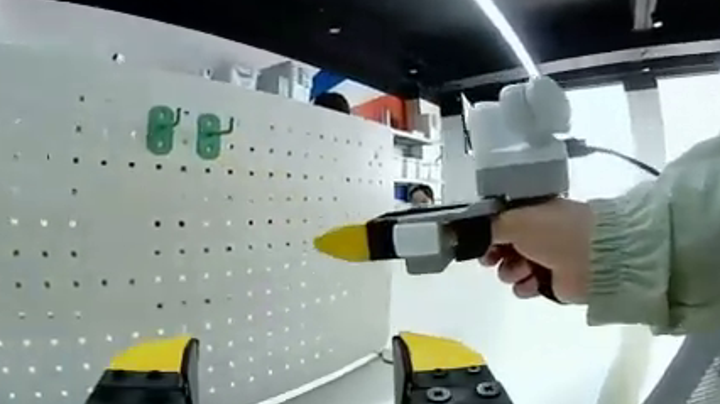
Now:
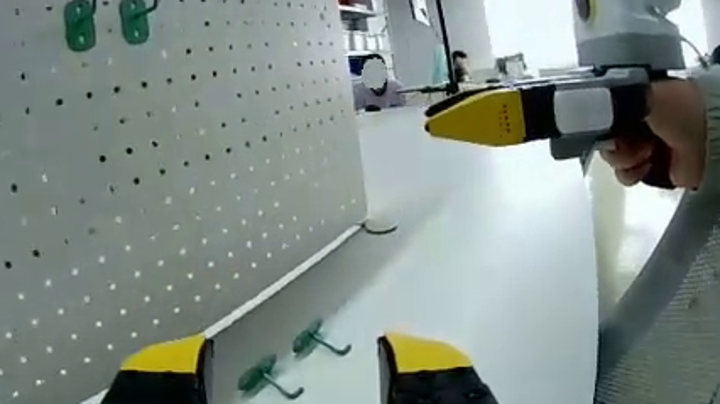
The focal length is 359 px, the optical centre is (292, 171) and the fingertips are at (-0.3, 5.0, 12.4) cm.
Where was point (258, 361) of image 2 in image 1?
out of view
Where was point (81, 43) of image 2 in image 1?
[160, 147]
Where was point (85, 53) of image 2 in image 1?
[161, 156]
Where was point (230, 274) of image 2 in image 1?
[246, 377]
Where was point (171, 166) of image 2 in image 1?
[214, 272]
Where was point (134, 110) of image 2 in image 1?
[193, 216]
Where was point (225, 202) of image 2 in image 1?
[256, 312]
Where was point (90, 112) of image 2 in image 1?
[153, 207]
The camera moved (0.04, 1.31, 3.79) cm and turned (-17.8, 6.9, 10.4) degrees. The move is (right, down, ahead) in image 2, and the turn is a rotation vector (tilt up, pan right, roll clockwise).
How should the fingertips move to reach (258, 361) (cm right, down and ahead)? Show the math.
Match in image 1: out of view, so can't triangulate
Depth by eye ~ 29.4 cm
Right of the camera ~ -3.1 cm
Down from the camera ~ 17.3 cm
From the fingertips = (right, down, depth) - fingertips = (-3.1, 17.3, 29.4) - (-0.3, 5.0, 12.4) = (-2.8, 12.3, 17.0) cm
Would the fingertips close on that exact spot? no
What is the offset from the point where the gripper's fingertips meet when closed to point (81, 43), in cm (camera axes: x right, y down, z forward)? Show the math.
Match in image 1: (160, 147)
Lens distortion: too large to triangulate
Depth by eye ~ 23.2 cm
Right of the camera ~ -16.4 cm
Down from the camera ~ -10.0 cm
From the fingertips = (right, down, depth) - fingertips = (-16.4, -10.0, 23.2) - (-0.3, 5.0, 12.4) = (-16.1, -15.0, 10.8) cm
Would the fingertips close on that exact spot? no
